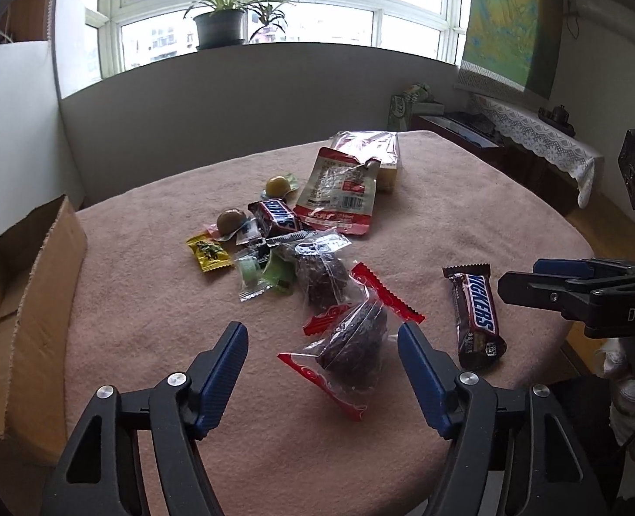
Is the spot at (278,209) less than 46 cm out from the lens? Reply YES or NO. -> YES.
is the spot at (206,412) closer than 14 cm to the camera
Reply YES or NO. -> YES.
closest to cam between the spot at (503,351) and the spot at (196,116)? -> The spot at (503,351).
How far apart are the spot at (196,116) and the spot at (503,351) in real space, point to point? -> 82.7 cm.
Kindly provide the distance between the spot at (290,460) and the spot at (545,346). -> 20.0 cm.
